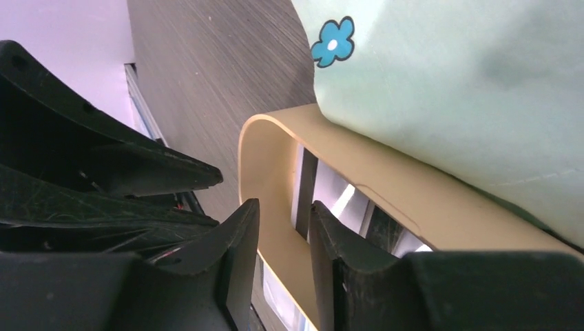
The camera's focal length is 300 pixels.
Looking at the image, is the tan tray near (456, 221) situated on the gripper's left or right?
right
